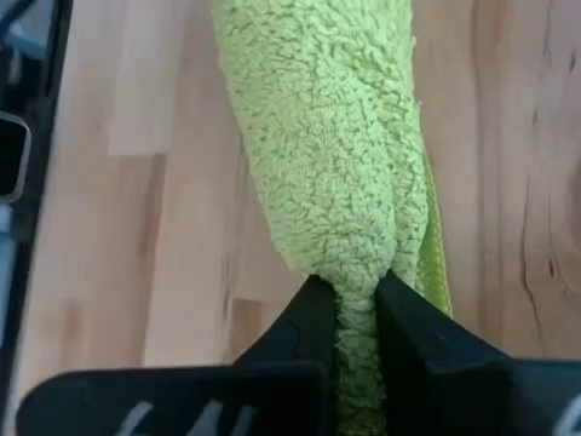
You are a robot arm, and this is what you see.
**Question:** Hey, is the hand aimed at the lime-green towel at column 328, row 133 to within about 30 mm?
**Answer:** no

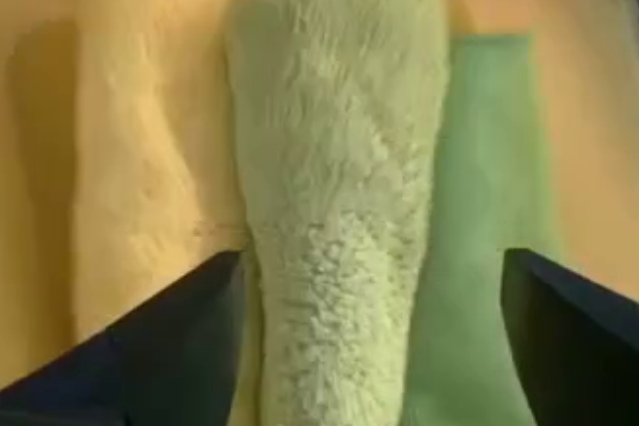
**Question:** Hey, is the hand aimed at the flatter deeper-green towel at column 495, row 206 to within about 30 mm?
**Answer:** no

